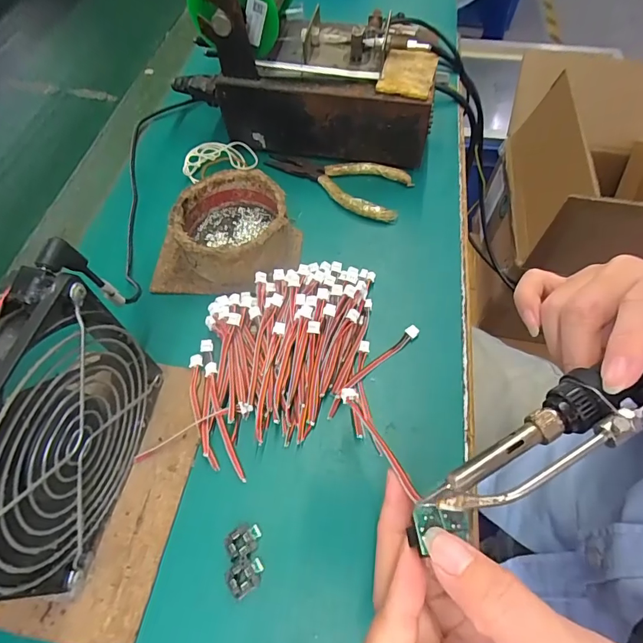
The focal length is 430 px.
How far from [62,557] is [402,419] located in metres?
0.190

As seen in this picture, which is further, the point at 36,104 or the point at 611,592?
the point at 36,104

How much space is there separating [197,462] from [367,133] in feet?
0.924

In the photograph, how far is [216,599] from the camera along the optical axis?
231 mm

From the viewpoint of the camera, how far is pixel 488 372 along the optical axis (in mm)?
496

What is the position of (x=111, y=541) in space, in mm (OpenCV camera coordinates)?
(-113, 118, 247)

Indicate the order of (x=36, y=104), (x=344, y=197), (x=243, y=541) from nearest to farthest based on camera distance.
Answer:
(x=243, y=541)
(x=344, y=197)
(x=36, y=104)

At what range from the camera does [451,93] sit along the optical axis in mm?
422

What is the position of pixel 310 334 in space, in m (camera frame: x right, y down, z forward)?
(-0.007, 0.008, 0.282)

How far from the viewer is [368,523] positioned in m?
0.254

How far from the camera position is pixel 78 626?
0.230m

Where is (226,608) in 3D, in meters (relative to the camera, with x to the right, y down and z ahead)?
(-0.047, 0.143, 0.230)

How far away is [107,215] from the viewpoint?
14.28 inches

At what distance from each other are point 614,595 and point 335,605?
0.158 meters

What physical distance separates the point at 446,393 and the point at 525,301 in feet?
0.287

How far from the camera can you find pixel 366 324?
0.299 metres

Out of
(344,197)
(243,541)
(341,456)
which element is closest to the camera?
(243,541)

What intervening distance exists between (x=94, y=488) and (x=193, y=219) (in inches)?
7.88

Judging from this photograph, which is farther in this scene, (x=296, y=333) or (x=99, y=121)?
(x=99, y=121)

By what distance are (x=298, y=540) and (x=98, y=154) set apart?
1.220 feet

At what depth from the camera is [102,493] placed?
0.238 m

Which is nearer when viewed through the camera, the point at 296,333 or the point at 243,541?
the point at 243,541

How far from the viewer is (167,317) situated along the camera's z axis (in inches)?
12.22
